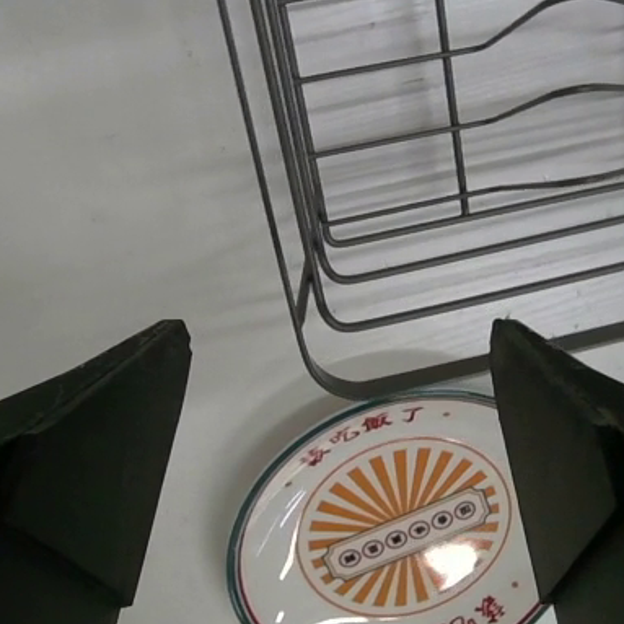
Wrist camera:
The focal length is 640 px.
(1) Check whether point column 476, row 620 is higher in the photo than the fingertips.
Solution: No
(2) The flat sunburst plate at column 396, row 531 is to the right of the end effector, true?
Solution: Yes
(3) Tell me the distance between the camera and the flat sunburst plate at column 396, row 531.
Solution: 35.7 cm
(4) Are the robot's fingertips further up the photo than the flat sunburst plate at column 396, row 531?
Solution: Yes
